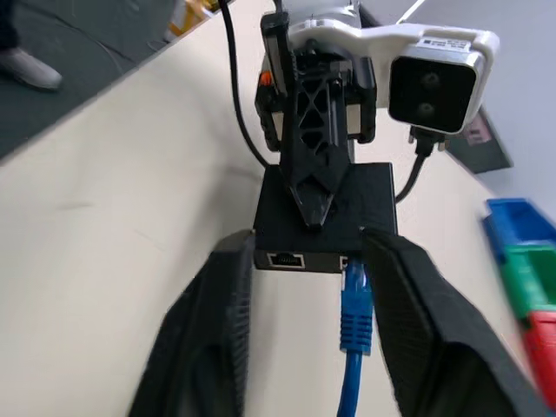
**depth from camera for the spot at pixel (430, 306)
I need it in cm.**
6.3 cm

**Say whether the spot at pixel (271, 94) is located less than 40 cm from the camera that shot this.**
yes

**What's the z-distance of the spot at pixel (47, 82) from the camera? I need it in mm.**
1007 mm

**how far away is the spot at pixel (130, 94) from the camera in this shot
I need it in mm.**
271 mm

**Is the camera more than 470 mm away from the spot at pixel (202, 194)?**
no

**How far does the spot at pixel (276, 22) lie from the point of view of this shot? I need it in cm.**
14.8 cm

